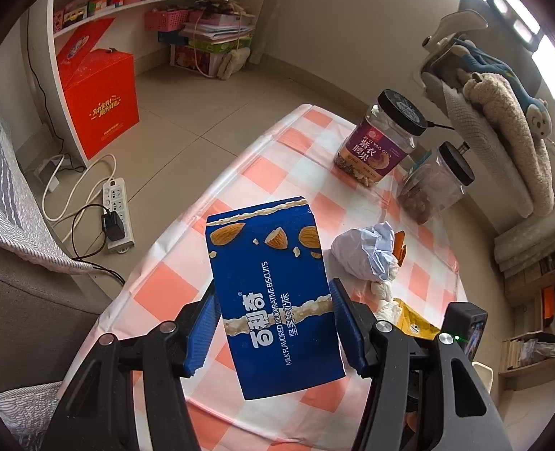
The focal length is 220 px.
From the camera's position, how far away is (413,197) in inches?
14.93

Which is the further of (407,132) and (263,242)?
(407,132)

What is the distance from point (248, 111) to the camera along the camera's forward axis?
0.832m

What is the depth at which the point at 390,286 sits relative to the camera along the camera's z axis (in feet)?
0.896

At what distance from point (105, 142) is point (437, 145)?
1573 millimetres

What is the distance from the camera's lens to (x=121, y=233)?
0.425 metres

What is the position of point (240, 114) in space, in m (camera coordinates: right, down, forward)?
(-0.149, -0.445, 0.805)

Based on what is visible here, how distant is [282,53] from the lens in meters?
0.970

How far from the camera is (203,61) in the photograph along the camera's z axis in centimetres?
82.2

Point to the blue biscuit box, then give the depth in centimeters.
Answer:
(272, 279), 10.2 centimeters

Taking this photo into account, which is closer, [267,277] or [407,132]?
[267,277]

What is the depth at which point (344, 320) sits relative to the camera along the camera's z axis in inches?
3.46

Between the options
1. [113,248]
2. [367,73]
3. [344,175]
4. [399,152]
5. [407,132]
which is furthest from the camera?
[367,73]

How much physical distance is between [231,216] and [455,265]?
511mm

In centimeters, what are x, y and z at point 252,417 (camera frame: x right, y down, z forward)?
(-2.7, 21.3, 17.7)

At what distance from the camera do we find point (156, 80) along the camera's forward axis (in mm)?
800

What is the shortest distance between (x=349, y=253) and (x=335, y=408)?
206 millimetres

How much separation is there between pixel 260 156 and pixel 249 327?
0.987 ft
